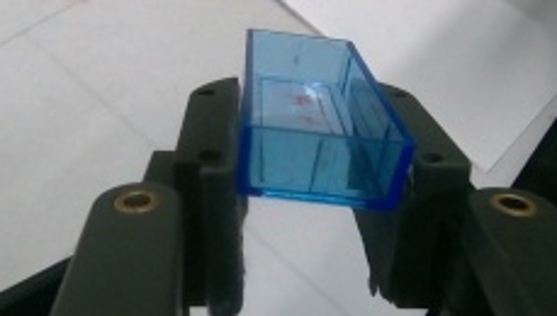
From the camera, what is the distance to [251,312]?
18.1cm

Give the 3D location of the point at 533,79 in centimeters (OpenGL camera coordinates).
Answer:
(12.9, 4.0, -27.3)

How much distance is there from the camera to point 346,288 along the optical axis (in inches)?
7.60

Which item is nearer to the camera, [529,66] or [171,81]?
[171,81]

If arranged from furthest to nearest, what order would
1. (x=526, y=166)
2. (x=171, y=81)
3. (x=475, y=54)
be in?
(x=475, y=54) → (x=526, y=166) → (x=171, y=81)

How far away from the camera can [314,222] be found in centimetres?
20.5

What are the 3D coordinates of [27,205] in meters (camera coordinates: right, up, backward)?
(-0.089, -0.017, -0.184)

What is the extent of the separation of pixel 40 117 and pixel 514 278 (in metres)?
0.188

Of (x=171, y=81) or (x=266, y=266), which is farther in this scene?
(x=171, y=81)

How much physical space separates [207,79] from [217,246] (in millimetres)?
158

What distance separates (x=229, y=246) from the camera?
0.273ft

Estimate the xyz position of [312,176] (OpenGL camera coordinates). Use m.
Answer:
(0.006, -0.003, -0.087)

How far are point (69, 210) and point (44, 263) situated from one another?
0.069 ft

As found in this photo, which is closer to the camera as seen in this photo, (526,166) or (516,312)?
(516,312)

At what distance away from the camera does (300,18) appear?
0.263 meters

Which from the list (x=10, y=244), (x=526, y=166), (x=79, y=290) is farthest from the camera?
(x=526, y=166)

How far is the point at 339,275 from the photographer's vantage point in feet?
0.639

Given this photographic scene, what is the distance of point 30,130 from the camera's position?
0.201 metres

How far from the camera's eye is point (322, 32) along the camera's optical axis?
260 mm

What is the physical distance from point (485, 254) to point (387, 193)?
0.72 inches

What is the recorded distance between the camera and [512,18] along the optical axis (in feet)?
0.969

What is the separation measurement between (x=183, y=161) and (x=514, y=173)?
0.644 ft

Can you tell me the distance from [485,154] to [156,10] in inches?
6.47
